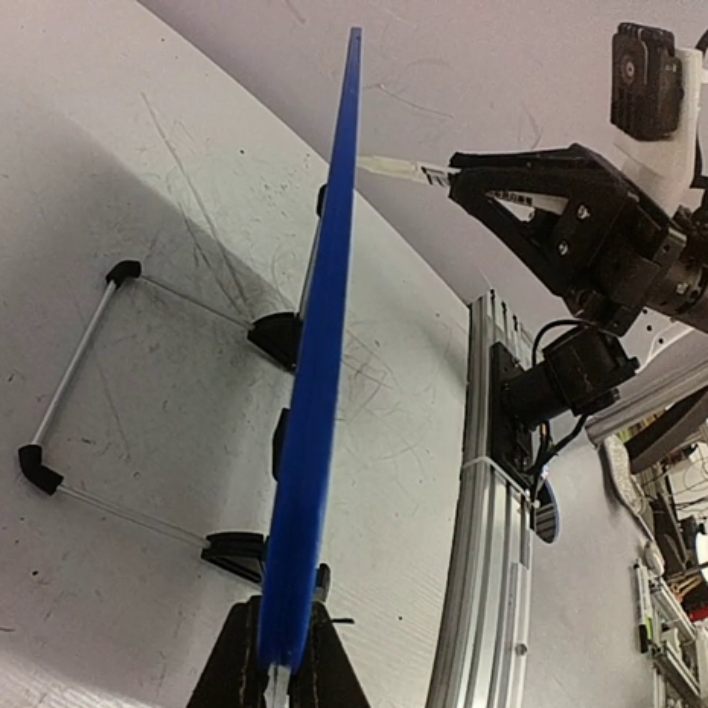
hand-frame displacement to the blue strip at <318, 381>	0.5 cm right, 5.4 cm up, 0.1 cm back.
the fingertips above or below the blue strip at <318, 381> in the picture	Below.
